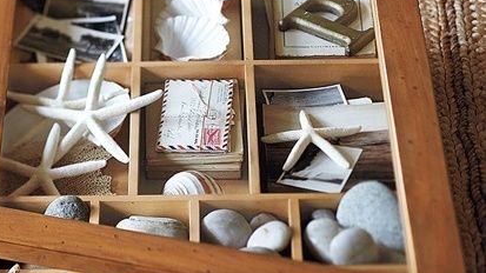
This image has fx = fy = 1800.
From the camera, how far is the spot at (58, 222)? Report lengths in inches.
79.7 in
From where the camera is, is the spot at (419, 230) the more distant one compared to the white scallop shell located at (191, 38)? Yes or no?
No
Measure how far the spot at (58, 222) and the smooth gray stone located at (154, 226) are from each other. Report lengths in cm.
11.3 cm
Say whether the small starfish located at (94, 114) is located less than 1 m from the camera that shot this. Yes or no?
No
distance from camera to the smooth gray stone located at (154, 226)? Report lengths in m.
2.057 m
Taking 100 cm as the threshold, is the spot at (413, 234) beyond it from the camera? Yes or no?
Yes
